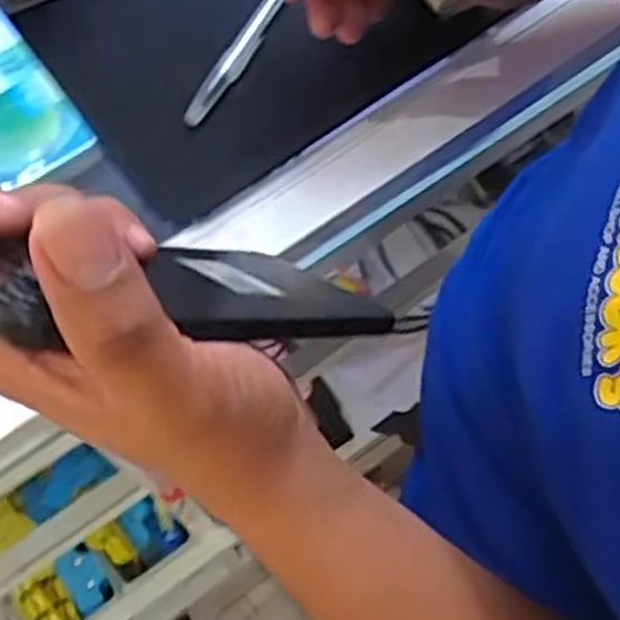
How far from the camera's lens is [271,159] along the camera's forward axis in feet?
1.417

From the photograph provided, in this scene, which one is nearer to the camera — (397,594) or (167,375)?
(167,375)

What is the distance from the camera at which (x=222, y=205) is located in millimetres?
423

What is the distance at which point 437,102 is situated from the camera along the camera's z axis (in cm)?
44.6

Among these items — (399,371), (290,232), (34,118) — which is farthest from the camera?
(399,371)

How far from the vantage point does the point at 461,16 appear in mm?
454

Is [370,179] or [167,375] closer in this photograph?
[167,375]

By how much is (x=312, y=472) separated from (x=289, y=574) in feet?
0.110

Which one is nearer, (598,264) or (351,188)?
(598,264)

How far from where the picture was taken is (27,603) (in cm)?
100.2

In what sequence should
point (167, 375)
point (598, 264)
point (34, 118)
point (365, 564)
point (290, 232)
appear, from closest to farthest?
point (167, 375) < point (598, 264) < point (365, 564) < point (290, 232) < point (34, 118)

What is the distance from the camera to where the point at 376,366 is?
1.148 meters

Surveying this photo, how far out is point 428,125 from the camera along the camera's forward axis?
1.446ft

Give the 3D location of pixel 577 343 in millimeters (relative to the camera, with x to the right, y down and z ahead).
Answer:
(80, 10, 264)

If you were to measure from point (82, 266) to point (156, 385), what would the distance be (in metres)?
0.036

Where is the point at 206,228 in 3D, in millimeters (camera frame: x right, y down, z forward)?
(-49, -39, 422)

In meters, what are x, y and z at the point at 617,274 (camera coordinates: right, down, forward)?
(0.089, -0.010, 0.255)

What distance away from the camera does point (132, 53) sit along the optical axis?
453 millimetres

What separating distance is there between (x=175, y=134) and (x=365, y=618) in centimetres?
24.9

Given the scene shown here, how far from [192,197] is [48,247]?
0.224 m

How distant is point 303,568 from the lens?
0.940 feet

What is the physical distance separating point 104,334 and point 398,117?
0.899ft
